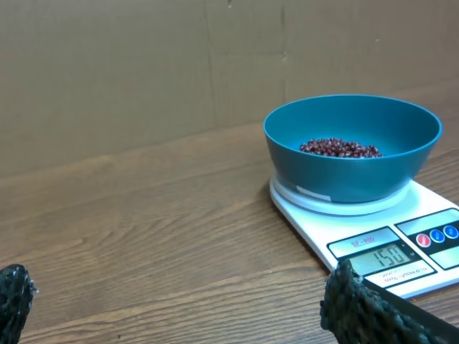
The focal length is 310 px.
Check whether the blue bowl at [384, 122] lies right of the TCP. yes
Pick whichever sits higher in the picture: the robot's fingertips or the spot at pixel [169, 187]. the spot at pixel [169, 187]
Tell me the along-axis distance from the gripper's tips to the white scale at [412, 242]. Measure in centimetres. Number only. 15.5
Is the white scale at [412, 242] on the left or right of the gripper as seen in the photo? right
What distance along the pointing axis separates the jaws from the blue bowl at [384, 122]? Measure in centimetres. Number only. 28.4
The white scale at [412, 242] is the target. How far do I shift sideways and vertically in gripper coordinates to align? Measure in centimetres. 21.0 to the right / 10.8 down
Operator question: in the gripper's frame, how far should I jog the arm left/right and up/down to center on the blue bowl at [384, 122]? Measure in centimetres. 23.9 to the right / 3.4 down
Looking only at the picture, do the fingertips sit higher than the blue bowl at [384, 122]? no
